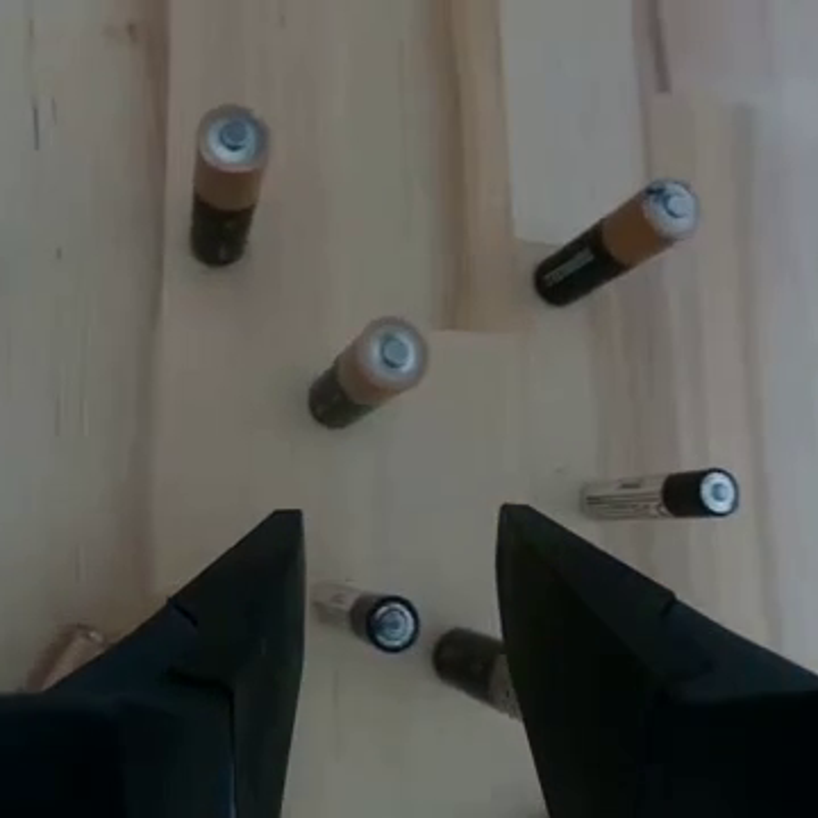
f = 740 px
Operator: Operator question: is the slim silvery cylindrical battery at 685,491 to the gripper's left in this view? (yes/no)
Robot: No.
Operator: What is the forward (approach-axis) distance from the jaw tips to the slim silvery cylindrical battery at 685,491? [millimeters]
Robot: Around 43 mm.
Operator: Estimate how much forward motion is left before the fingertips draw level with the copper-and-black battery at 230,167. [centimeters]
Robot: Around 4.7 cm.
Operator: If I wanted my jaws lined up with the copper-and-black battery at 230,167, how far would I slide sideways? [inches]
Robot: 1.0 in left.
